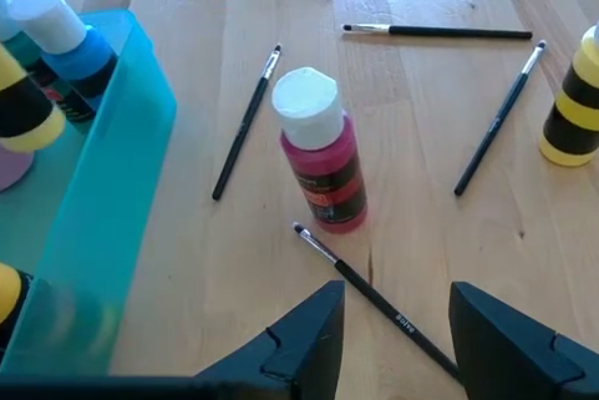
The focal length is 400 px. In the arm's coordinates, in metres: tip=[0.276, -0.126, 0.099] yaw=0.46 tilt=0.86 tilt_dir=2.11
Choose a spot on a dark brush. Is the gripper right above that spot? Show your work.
Dark brush: at (374, 299)
Going straight down, the gripper lands at: (397, 370)
Gap right in the picture ~ -0.011 m
Gap up in the picture ~ 0.037 m
Picture right, in the arm's axes = (cos(yaw), sin(yaw)) = (cos(0.46), sin(0.46)) = (0.896, 0.444)
Picture up, in the arm's axes = (-sin(yaw), cos(yaw)) = (-0.444, 0.896)
Move = gap right * picture right + gap up * picture up = -0.011 * (0.896, 0.444) + 0.037 * (-0.444, 0.896) = (-0.026, 0.028) m
Target = tip + move = (0.276, -0.126) + (-0.026, 0.028) = (0.250, -0.098) m
Length of the move = sqrt((-0.026)**2 + 0.028**2) = 0.038 m
Lined up (within 0.02 m)? 0.038 >= 0.02, so no
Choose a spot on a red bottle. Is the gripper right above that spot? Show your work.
Red bottle: at (324, 157)
Going straight down, the gripper lands at: (397, 370)
Gap right in the picture ~ -0.029 m
Gap up in the picture ~ 0.077 m
Picture right, in the arm's axes = (cos(yaw), sin(yaw)) = (cos(0.46), sin(0.46)) = (0.896, 0.444)
Picture up, in the arm's axes = (-sin(yaw), cos(yaw)) = (-0.444, 0.896)
Move = gap right * picture right + gap up * picture up = -0.029 * (0.896, 0.444) + 0.077 * (-0.444, 0.896) = (-0.060, 0.056) m
Target = tip + move = (0.276, -0.126) + (-0.060, 0.056) = (0.216, -0.070) m
Length of the move = sqrt((-0.060)**2 + 0.056**2) = 0.082 m
Lined up (within 0.02 m)? 0.082 >= 0.02, so no
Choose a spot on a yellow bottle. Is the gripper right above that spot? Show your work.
Yellow bottle: at (592, 92)
Going straight down, the gripper lands at: (397, 370)
Gap right in the picture ~ 0.100 m
Gap up in the picture ~ 0.116 m
Picture right, in the arm's axes = (cos(yaw), sin(yaw)) = (cos(0.46), sin(0.46)) = (0.896, 0.444)
Picture up, in the arm's axes = (-sin(yaw), cos(yaw)) = (-0.444, 0.896)
Move = gap right * picture right + gap up * picture up = 0.100 * (0.896, 0.444) + 0.116 * (-0.444, 0.896) = (0.038, 0.148) m
Target = tip + move = (0.276, -0.126) + (0.038, 0.148) = (0.314, 0.022) m
Length of the move = sqrt(0.038**2 + 0.148**2) = 0.153 m
Lined up (within 0.02 m)? 0.153 >= 0.02, so no
